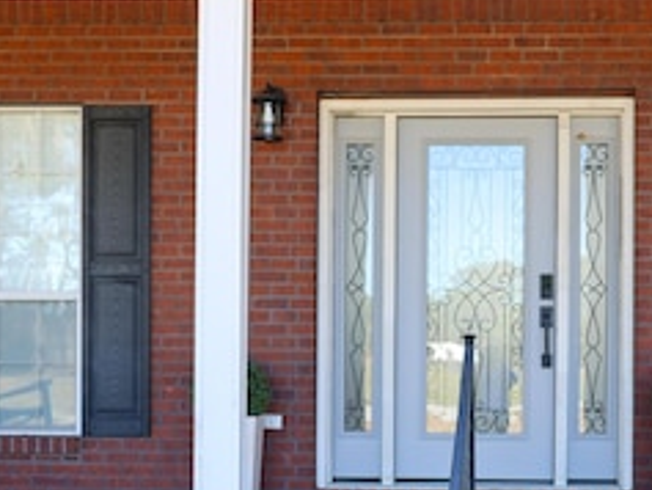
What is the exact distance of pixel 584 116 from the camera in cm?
575

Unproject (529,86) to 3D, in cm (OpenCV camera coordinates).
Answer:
(103, -79, 574)

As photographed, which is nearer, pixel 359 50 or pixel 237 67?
pixel 237 67

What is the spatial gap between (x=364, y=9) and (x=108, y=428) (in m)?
2.48

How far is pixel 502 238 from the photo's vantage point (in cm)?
579

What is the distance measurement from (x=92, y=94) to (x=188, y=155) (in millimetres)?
585

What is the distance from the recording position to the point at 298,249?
231 inches

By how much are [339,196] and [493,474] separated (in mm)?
1628

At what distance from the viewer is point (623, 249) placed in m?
5.63

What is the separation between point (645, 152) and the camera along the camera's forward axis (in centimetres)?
564

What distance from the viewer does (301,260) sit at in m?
5.85

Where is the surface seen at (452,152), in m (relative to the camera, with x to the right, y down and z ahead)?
(0.66, -0.47, 5.87)

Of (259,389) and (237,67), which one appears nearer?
(237,67)

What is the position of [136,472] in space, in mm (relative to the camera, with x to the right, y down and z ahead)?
(-955, 1156, 5845)

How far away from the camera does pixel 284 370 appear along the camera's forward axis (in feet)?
19.1

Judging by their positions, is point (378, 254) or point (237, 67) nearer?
point (237, 67)

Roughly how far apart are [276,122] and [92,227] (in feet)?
3.56

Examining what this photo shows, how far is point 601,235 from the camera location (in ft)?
18.8

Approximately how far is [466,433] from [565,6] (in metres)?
3.55

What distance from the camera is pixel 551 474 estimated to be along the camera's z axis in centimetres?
562

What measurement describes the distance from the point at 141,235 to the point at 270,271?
681 millimetres
